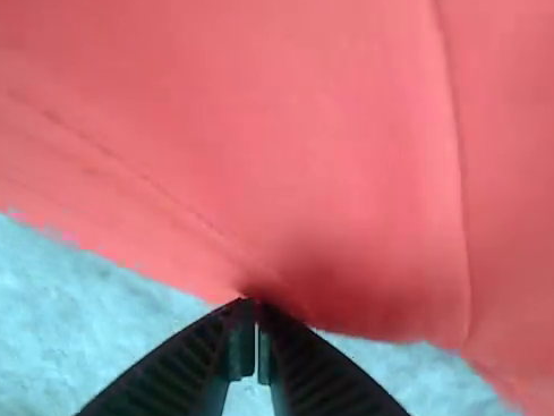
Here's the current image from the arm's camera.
viewer distance to the surface at x=316, y=361 (cm):
10.6
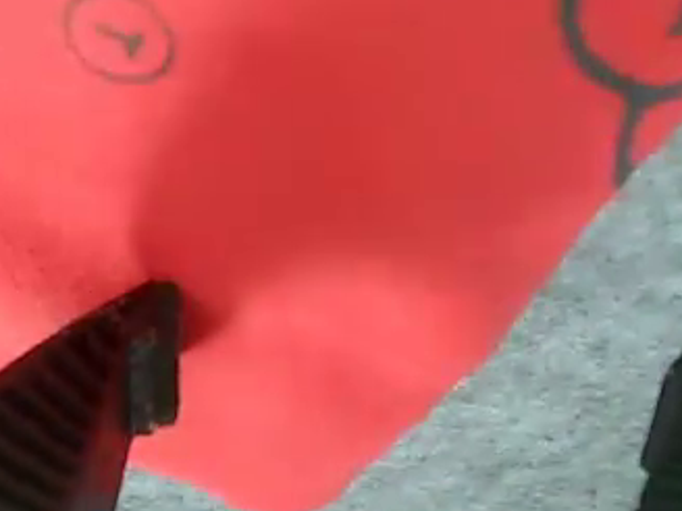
viewer distance to the surface at x=260, y=146 (cm):
14.0
